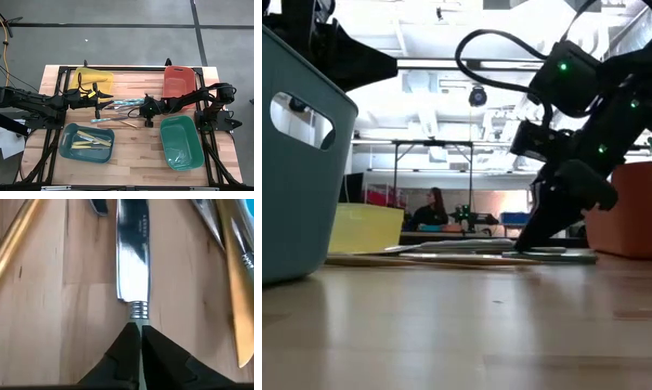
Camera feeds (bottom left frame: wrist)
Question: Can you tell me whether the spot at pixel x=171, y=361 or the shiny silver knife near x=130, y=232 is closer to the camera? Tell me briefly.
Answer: The spot at pixel x=171, y=361, it seems.

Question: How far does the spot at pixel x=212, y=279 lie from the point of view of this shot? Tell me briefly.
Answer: The spot at pixel x=212, y=279 sits about 13.4 centimetres away.

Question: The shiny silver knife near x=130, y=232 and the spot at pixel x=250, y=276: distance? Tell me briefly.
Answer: Around 6.5 centimetres.

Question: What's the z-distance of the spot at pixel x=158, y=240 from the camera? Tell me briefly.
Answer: Around 13.8 centimetres.

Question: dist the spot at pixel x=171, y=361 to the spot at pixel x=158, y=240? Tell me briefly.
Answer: Estimated: 8.4 centimetres.

